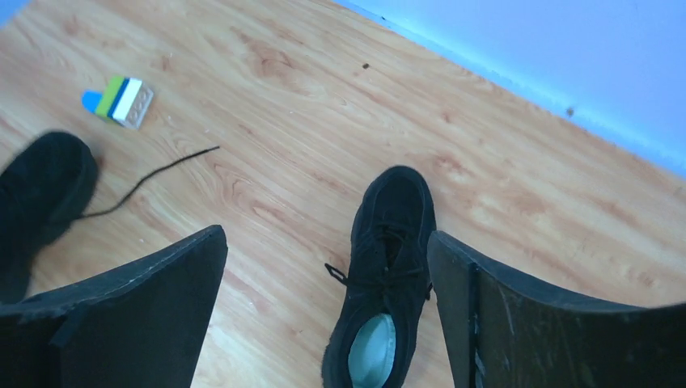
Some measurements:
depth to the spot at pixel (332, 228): 45.5 centimeters
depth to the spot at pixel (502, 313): 7.9 centimeters
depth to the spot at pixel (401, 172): 41.4 centimeters
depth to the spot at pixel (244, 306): 43.0 centimeters
